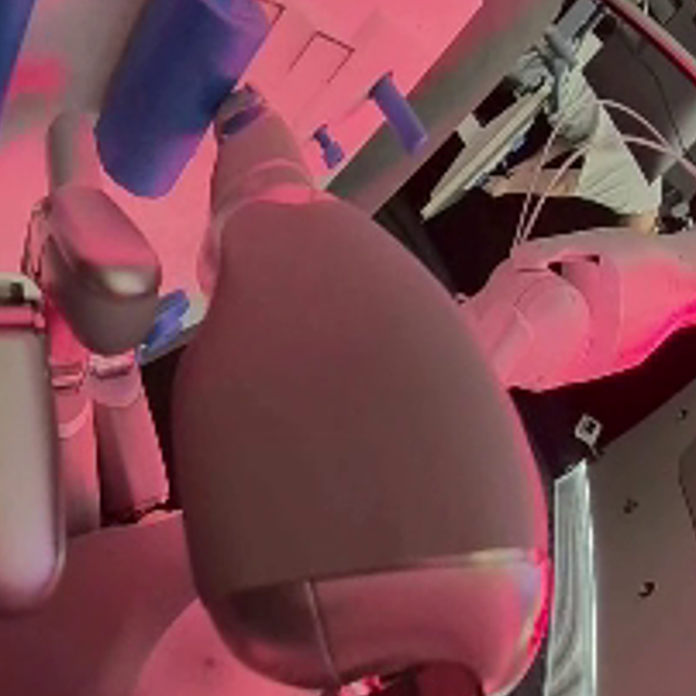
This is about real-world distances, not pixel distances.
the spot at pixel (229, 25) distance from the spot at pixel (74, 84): 2 inches
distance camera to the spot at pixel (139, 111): 5 inches
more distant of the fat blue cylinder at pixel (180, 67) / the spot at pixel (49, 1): the fat blue cylinder at pixel (180, 67)
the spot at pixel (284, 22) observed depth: 6 inches
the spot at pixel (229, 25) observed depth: 4 inches
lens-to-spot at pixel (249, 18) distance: 4 inches
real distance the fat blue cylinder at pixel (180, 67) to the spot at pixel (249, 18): 1 inch
